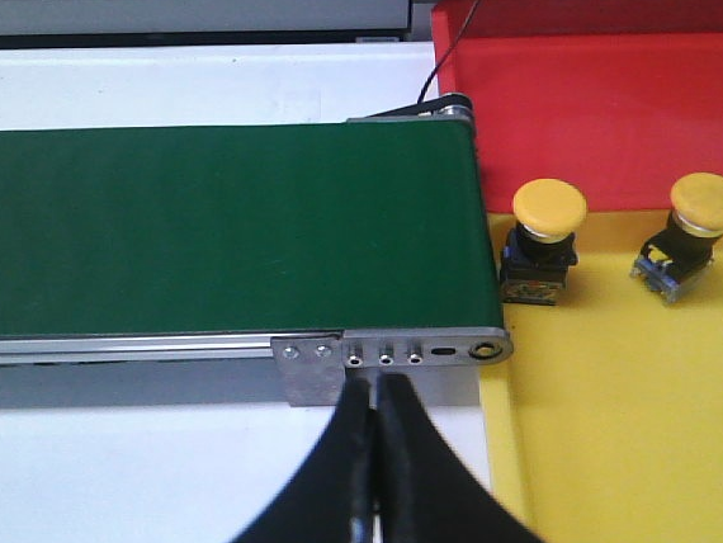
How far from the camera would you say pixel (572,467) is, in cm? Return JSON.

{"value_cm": 31.8}

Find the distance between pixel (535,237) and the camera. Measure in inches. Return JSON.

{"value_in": 12.9}

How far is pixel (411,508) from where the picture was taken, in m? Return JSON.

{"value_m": 0.073}

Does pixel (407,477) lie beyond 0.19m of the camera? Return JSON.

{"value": false}

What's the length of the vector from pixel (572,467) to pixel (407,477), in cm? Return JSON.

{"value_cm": 26.9}

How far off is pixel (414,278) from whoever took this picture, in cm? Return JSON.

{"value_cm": 31.0}

